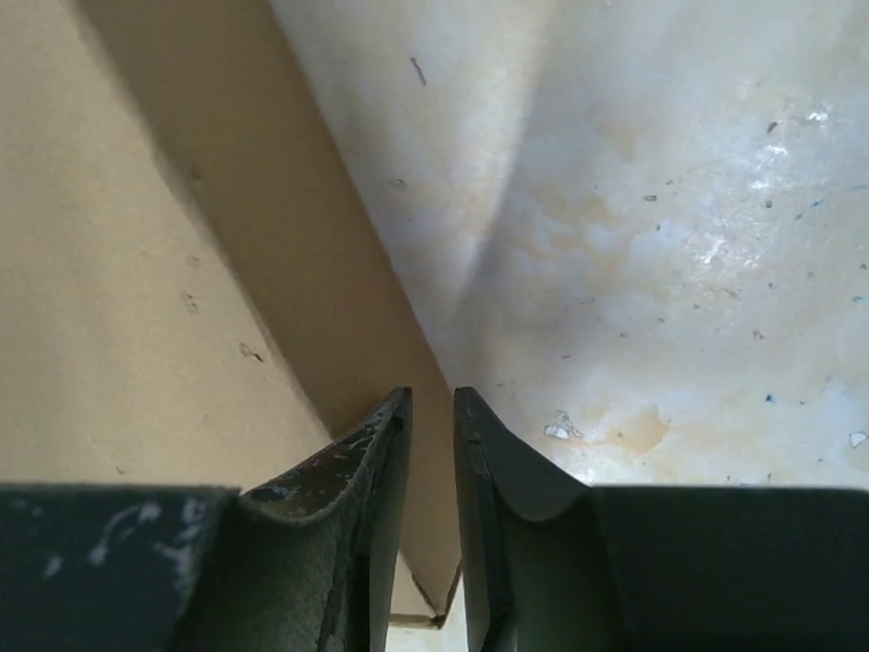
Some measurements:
How far is the box at pixel (209, 318) displaced sideways from the gripper fingers? It's 4.6 centimetres left.
